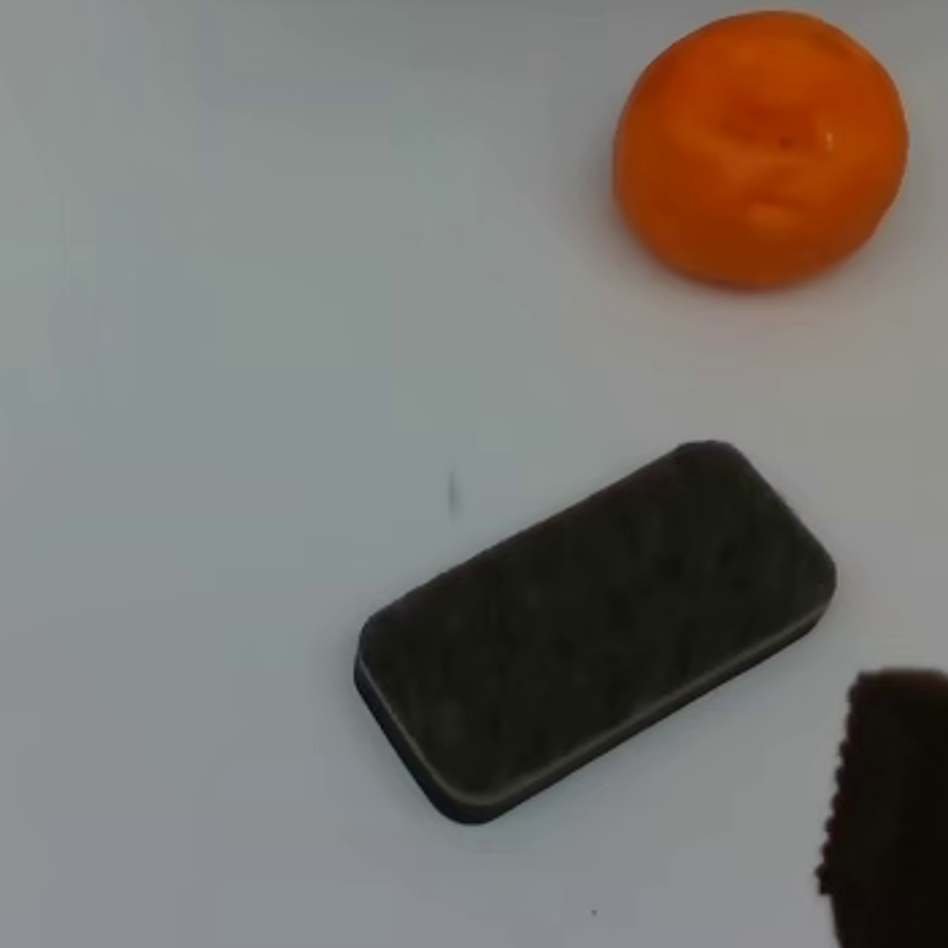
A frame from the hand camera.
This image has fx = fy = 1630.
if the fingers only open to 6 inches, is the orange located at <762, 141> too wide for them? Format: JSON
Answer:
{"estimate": false}
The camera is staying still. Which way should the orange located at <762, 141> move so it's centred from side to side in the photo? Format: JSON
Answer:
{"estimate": "left"}
